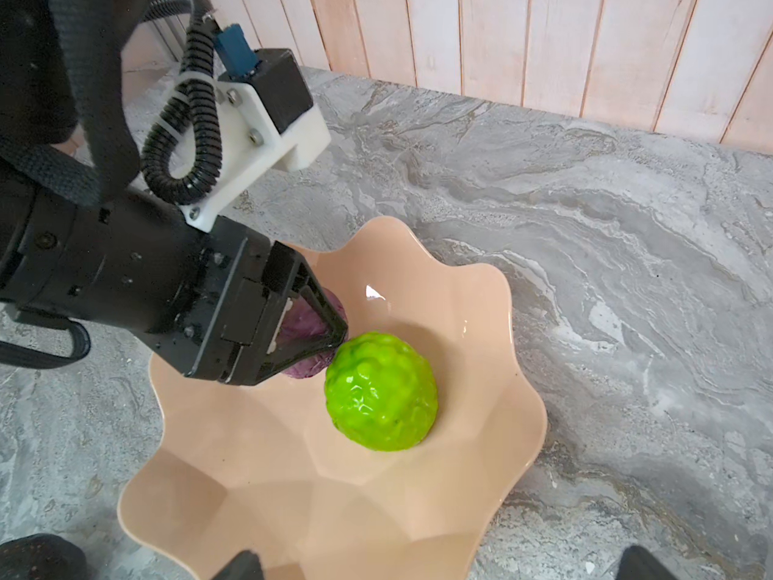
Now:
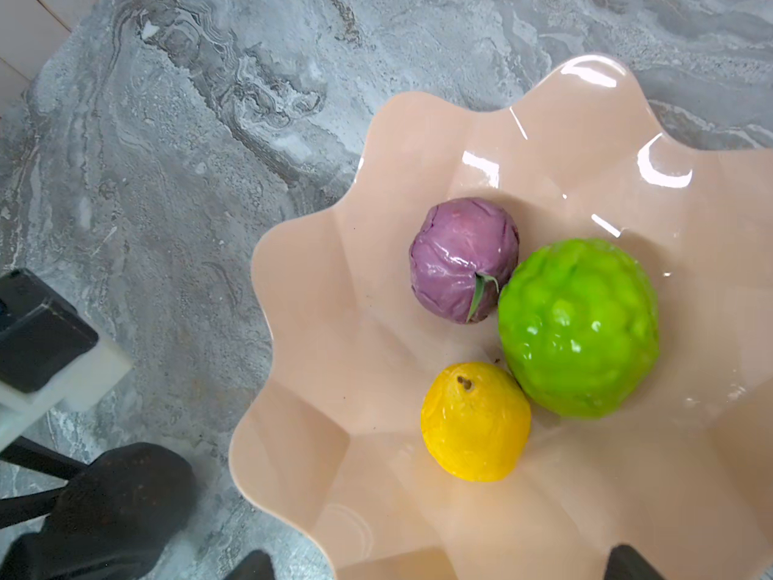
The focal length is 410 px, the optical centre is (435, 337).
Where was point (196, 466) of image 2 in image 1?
[89, 554]
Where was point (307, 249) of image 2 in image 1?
hidden
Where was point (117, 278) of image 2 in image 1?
[26, 401]
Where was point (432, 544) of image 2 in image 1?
[290, 561]
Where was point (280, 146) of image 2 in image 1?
hidden
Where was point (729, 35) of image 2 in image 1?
[490, 200]
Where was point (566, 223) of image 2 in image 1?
[383, 320]
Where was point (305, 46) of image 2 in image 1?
hidden
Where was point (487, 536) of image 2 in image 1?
[333, 549]
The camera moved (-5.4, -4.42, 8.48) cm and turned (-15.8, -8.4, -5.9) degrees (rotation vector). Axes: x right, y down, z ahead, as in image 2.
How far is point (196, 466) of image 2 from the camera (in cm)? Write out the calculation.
Same point in image 1: (89, 554)
Lens distortion: small, but non-square pixels can throw off triangulation
Estimated depth: about 25.8 cm
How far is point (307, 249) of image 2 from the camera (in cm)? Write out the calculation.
Same point in image 1: hidden, so can't triangulate
Estimated depth: about 21.1 cm
